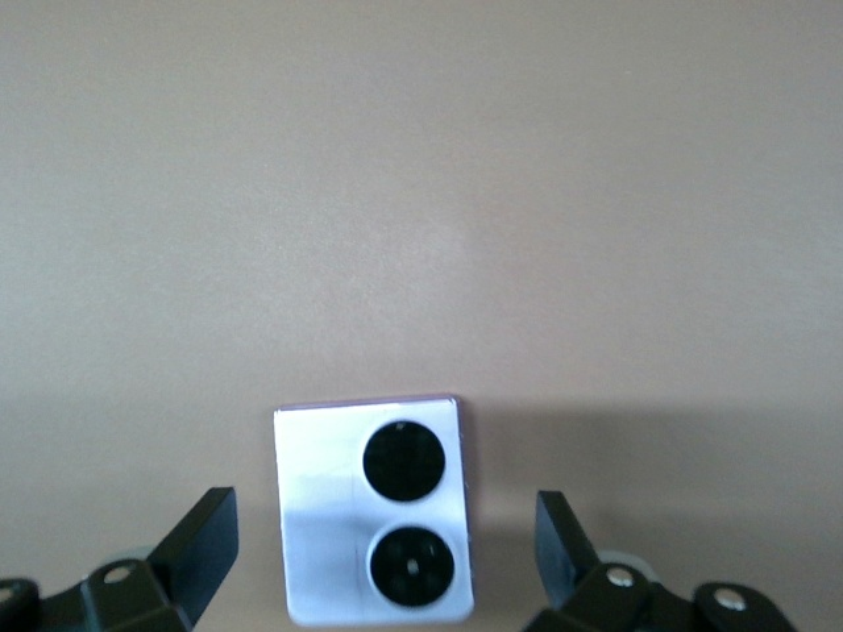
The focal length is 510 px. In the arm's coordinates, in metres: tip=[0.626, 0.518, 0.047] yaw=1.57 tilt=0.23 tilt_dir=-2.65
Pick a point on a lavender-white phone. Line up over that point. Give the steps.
Lavender-white phone: pixel (374, 519)
Going straight down, the gripper lands at: (406, 479)
Gap right in the image: about -0.013 m
Gap up in the image: about -0.015 m
Image right, in the arm's axes = (cos(yaw), sin(yaw)) = (cos(1.57), sin(1.57)) = (0.001, 1.000)
Image up, in the arm's axes = (-sin(yaw), cos(yaw)) = (-1.000, 0.001)
Move = gap right * image right + gap up * image up = -0.013 * (0.001, 1.000) + (-0.015) * (-1.000, 0.001) = (0.015, -0.013) m
Goal = tip + move = (0.626, 0.518) + (0.015, -0.013) = (0.641, 0.505) m
Length of the move = sqrt(0.015^2 + (-0.013)^2) = 0.01985 m
Lined up before moving (within 0.02 m)? 0.01985 < 0.02, so yes
